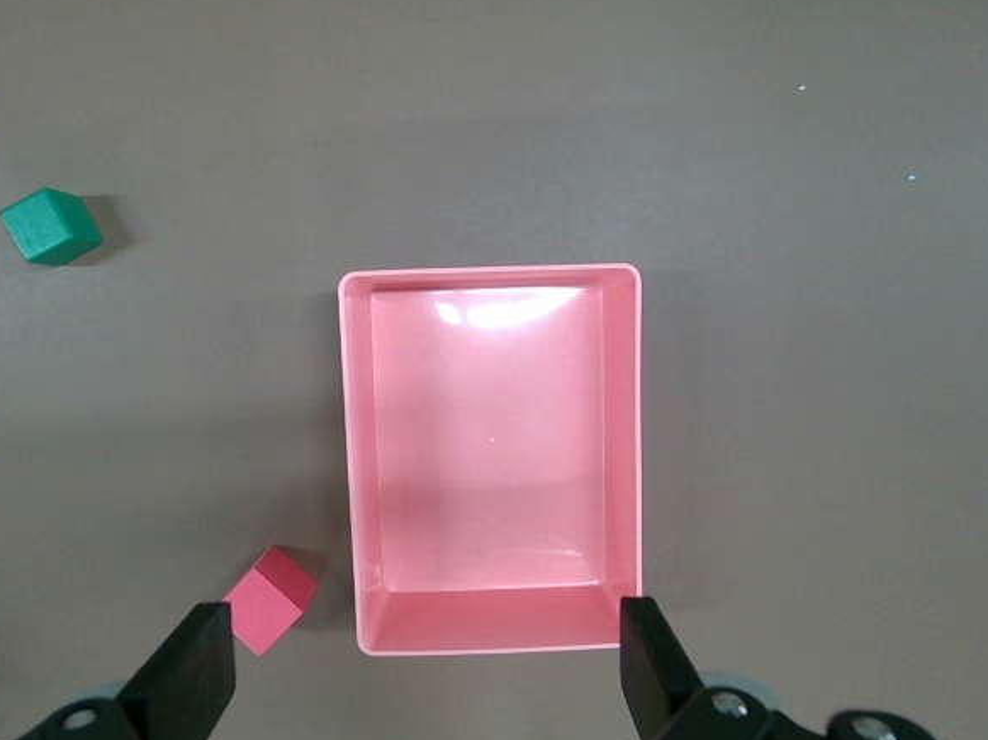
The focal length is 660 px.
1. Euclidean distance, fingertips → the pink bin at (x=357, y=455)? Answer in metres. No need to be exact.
It measures 0.40 m.
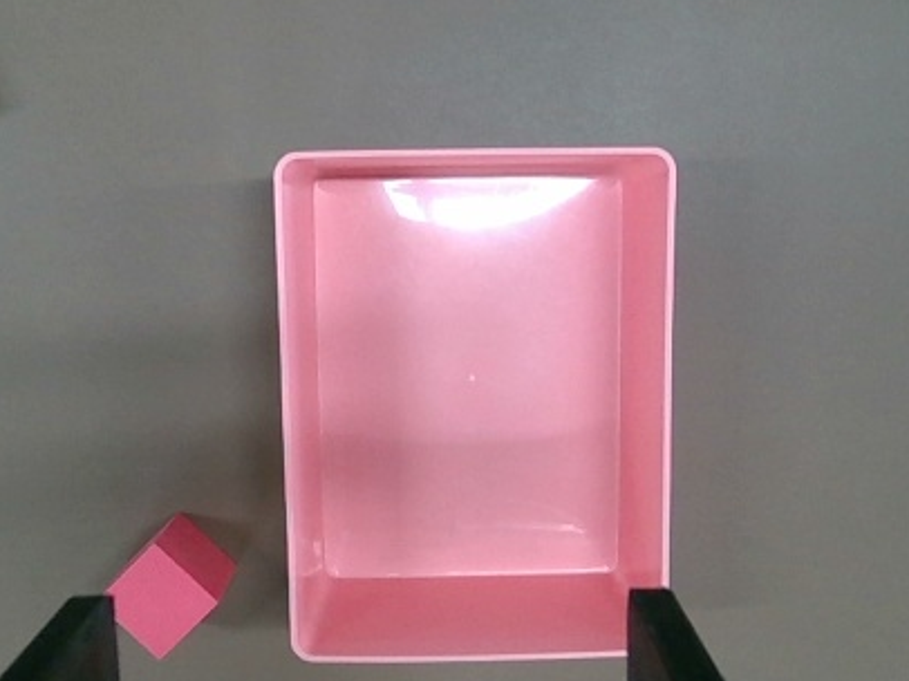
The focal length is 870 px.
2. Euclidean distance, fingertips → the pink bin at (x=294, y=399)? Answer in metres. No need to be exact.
It measures 0.39 m.
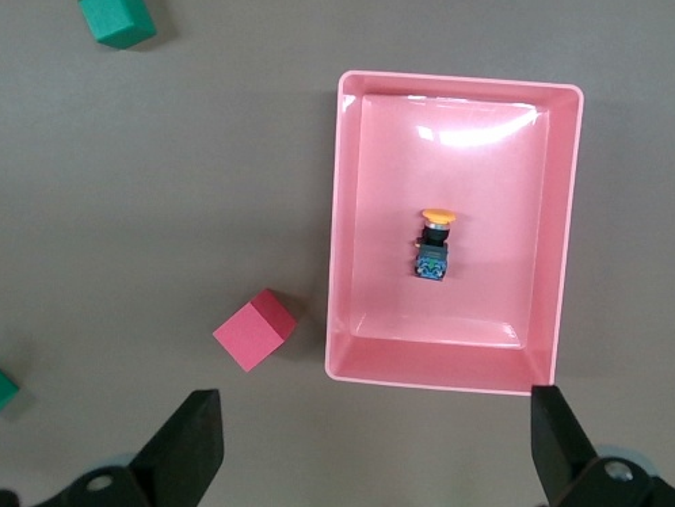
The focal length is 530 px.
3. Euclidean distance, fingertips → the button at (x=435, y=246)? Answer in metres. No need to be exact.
It measures 0.44 m.
